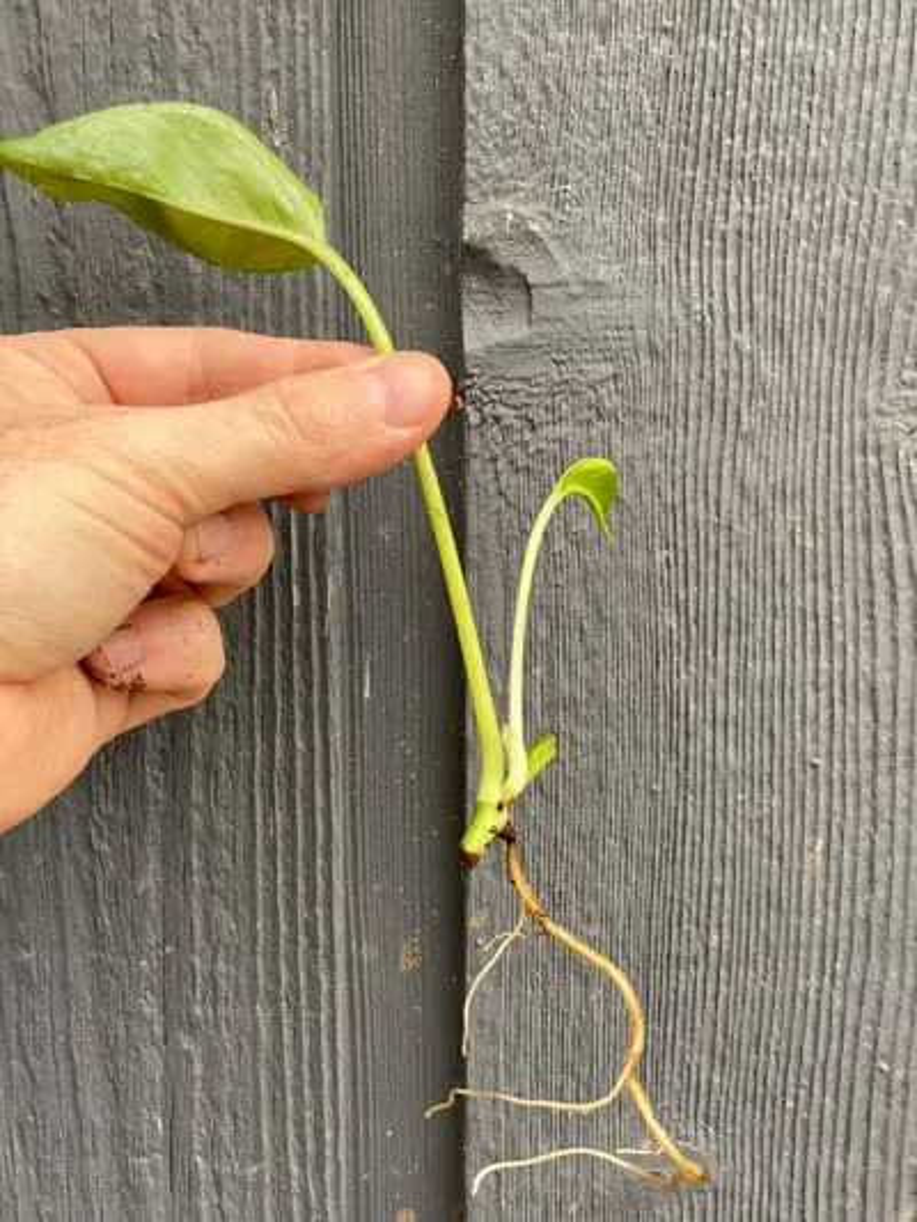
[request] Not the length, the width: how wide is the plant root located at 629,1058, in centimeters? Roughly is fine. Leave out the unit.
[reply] 5
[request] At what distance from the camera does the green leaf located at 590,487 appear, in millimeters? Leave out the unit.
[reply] 349
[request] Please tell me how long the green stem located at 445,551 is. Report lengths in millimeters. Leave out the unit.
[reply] 113
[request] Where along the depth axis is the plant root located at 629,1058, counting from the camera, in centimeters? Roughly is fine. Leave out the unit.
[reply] 35
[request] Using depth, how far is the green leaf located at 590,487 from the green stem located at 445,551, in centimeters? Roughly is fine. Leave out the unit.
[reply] 3
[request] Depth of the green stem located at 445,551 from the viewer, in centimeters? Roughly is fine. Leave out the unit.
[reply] 35
